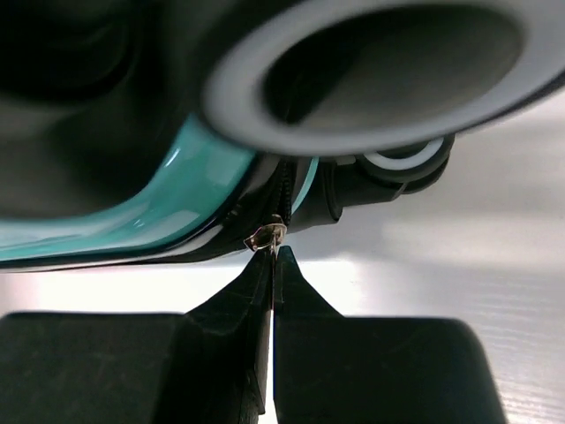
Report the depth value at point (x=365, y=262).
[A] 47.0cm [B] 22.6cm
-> [B]
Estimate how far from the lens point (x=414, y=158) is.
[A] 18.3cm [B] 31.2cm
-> [A]
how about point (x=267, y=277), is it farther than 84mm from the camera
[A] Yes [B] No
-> [A]
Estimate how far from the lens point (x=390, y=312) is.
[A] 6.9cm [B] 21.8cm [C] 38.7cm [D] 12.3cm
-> [B]
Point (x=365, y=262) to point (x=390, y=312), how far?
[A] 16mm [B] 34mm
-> [B]
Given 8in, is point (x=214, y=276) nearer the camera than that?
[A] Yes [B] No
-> [B]
